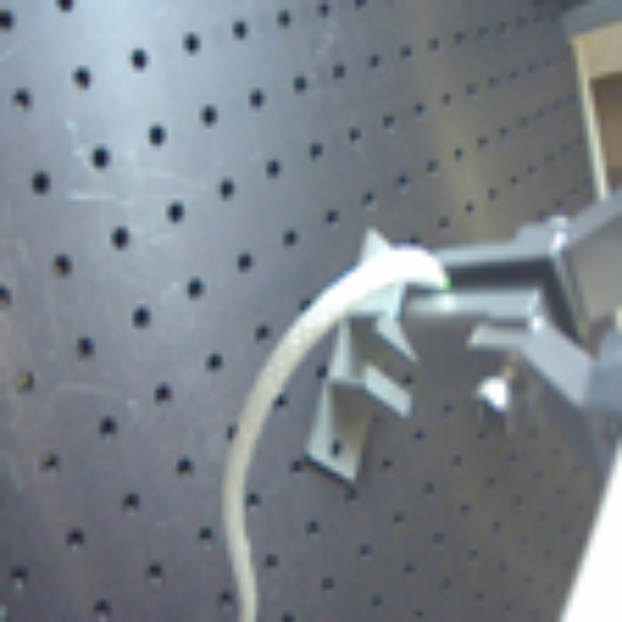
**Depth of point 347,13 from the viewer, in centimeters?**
Approx. 28.0 centimeters.

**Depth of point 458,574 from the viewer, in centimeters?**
Approx. 32.7 centimeters.

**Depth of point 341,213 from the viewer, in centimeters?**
Approx. 27.6 centimeters.

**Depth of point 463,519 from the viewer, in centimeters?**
Approx. 32.9 centimeters.

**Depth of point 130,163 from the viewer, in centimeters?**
Approx. 21.7 centimeters.

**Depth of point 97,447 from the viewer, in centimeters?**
Approx. 20.9 centimeters.

